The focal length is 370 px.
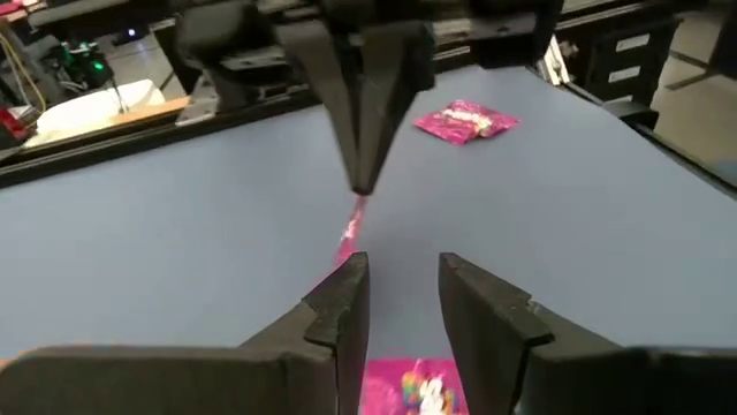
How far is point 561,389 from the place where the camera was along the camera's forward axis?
0.167 feet

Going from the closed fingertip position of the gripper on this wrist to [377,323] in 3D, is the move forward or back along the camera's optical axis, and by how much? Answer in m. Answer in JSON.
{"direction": "forward", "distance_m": 0.113}

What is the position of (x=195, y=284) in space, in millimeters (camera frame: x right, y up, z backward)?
(-132, -55, -279)

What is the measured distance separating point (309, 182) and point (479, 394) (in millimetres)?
294

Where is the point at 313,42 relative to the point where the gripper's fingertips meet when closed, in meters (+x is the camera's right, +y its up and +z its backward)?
(-0.037, 0.098, -0.064)

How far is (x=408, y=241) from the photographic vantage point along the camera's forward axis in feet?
0.884

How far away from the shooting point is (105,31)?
775 millimetres

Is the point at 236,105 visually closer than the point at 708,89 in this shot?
Yes

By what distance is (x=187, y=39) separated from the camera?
0.186m

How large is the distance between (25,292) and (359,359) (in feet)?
1.209

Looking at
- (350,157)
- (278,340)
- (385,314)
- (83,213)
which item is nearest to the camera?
(278,340)

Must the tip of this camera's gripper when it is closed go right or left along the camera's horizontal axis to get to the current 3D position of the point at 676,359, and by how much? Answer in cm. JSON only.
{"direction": "right", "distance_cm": 1.9}

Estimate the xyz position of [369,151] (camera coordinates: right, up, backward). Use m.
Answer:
(-0.001, 0.028, -0.178)

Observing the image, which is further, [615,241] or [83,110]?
[83,110]

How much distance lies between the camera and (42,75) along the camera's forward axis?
12.173 feet

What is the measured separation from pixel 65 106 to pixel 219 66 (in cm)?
183.5

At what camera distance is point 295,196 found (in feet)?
1.115

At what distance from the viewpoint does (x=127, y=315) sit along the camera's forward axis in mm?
268

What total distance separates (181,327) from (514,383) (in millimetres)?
244

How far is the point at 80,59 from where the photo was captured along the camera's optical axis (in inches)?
156.11

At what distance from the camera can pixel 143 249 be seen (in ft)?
1.066

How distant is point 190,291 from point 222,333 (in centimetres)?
5.5

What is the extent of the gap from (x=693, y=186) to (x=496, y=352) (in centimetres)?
27.4

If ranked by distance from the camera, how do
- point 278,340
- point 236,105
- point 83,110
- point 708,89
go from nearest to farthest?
point 278,340, point 236,105, point 83,110, point 708,89

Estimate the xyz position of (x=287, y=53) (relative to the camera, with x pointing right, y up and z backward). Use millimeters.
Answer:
(-41, 76, -181)

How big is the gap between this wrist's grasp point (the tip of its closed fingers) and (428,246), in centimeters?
15.5

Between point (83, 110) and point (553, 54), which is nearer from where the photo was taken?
point (553, 54)
